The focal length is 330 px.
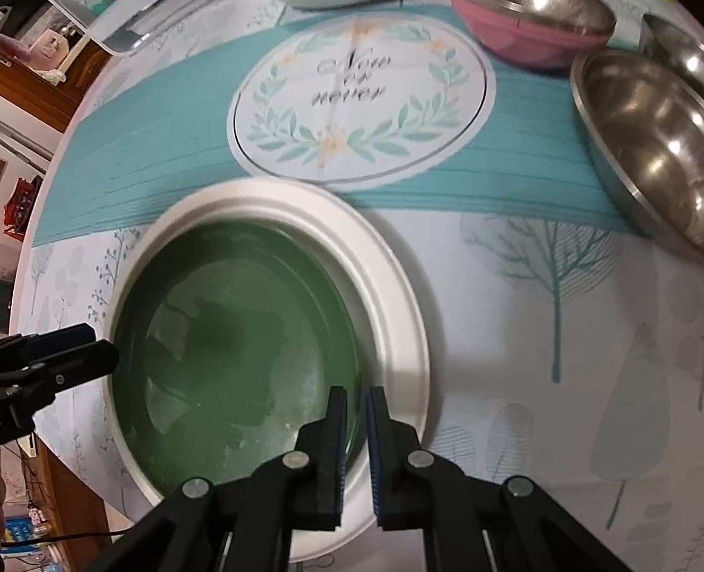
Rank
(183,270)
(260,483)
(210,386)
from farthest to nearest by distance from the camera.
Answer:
(183,270), (210,386), (260,483)

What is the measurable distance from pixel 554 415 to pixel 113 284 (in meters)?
0.324

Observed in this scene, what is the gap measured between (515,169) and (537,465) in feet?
0.526

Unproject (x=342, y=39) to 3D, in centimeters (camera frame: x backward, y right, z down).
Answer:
(-22.0, -0.9, -21.3)

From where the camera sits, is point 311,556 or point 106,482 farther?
point 106,482

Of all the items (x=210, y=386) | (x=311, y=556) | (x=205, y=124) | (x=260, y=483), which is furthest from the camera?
(x=205, y=124)

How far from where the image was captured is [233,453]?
0.492 ft

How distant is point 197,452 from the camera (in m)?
0.155

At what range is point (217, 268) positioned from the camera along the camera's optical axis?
0.177 m

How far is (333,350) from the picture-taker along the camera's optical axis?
0.144m

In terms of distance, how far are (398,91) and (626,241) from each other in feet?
0.566

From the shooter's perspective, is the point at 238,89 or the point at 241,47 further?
the point at 241,47

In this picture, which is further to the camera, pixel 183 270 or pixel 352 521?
pixel 183 270

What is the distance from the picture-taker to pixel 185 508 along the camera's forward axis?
0.174 ft

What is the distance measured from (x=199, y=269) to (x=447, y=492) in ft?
0.574

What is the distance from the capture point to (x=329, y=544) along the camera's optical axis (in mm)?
121

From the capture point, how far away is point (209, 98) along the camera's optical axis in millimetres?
243

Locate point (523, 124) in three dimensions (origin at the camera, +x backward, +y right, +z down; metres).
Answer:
(-0.165, 0.106, -0.103)

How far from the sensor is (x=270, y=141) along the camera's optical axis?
207 millimetres

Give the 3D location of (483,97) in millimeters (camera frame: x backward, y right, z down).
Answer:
(-177, 86, -127)

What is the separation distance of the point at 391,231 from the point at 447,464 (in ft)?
0.407

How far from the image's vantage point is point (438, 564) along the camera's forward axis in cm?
4.1

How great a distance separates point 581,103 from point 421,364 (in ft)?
0.495
